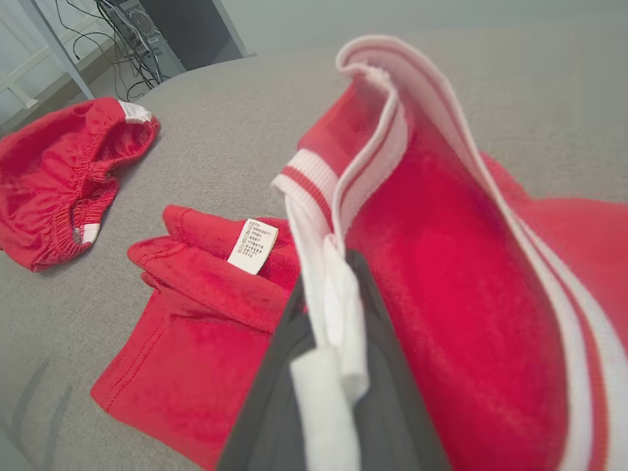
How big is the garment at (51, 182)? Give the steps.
Physical size ≈ 18.9 cm
Edges: (8, 255), (102, 98)
Size in pixels = sqrt((102 - 8)^2 + (255 - 98)^2) = 183 px
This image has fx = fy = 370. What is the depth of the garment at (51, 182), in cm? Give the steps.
Distance = focal length * physical size / size in pixels = 370 * 18.9 / 183 = 38.2 cm
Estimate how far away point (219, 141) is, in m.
0.364
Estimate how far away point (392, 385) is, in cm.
6.1
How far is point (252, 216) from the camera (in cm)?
27.0
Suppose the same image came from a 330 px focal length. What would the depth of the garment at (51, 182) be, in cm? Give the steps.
Distance = focal length * physical size / size in pixels = 330 * 18.9 / 183 = 34.1 cm
